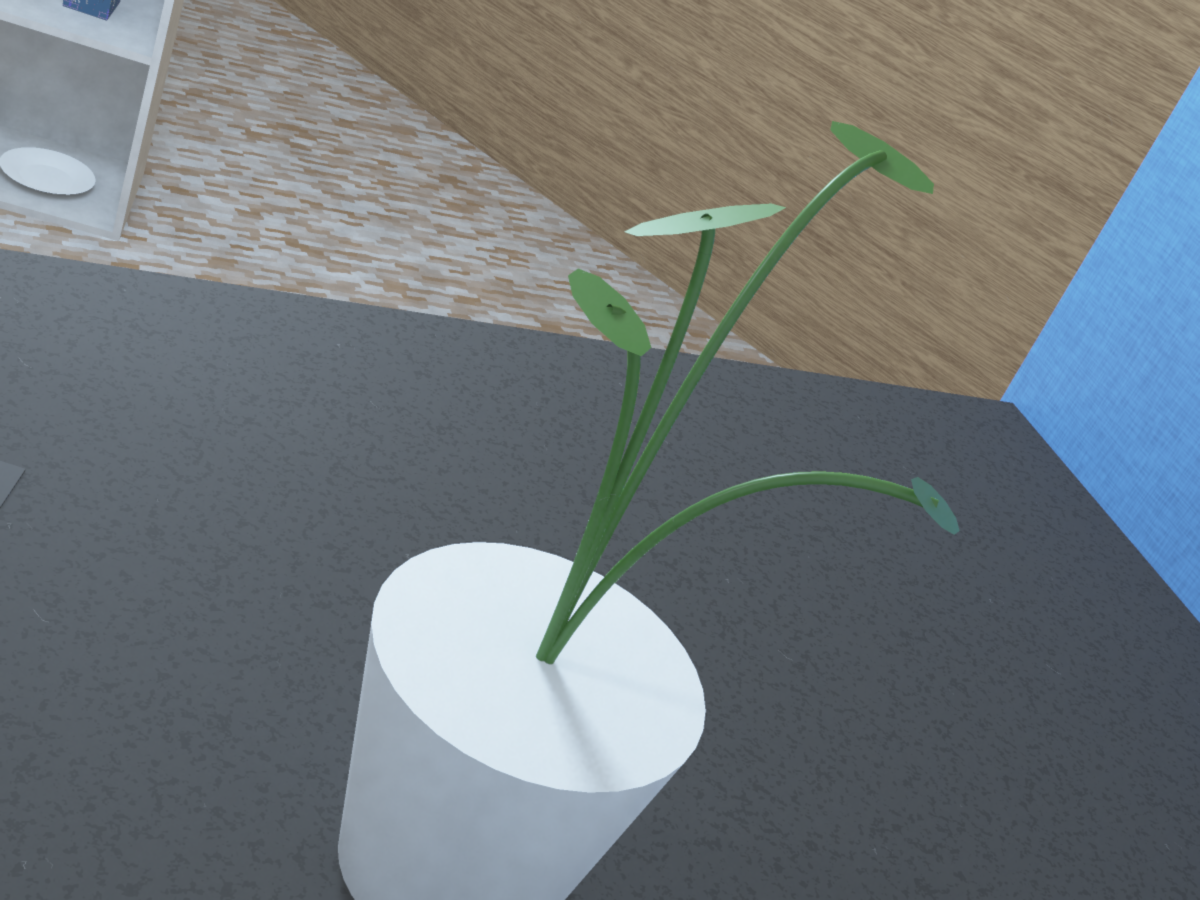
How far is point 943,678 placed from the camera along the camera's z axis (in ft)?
2.657

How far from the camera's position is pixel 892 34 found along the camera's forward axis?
8.979ft

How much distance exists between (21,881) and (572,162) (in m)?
2.802

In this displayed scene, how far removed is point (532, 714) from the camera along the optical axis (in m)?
0.509

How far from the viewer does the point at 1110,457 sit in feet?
3.410

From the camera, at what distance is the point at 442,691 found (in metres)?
0.503

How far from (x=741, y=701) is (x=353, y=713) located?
0.633 feet

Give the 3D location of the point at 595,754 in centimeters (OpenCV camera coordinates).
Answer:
(-0.1, 9.8, 50.5)

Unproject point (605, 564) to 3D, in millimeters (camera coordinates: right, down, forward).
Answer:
(3, 57, 783)

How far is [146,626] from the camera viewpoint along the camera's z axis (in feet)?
2.077

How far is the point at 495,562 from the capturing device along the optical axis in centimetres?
56.8

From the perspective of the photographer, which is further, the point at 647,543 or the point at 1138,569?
the point at 1138,569

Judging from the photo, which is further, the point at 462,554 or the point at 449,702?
the point at 462,554

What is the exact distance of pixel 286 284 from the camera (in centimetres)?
260.7

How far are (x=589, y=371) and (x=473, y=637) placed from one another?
0.425m

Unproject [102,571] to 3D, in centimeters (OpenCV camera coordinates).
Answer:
(-20.6, 5.0, 65.0)

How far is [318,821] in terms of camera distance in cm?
58.3

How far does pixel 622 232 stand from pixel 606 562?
2.449 m

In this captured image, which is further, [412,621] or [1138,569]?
[1138,569]

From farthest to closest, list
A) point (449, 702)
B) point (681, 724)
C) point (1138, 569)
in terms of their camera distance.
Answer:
point (1138, 569), point (681, 724), point (449, 702)

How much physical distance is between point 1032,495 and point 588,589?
1.730ft

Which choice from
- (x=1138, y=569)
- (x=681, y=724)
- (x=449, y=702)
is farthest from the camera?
(x=1138, y=569)

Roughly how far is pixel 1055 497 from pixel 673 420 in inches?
23.79
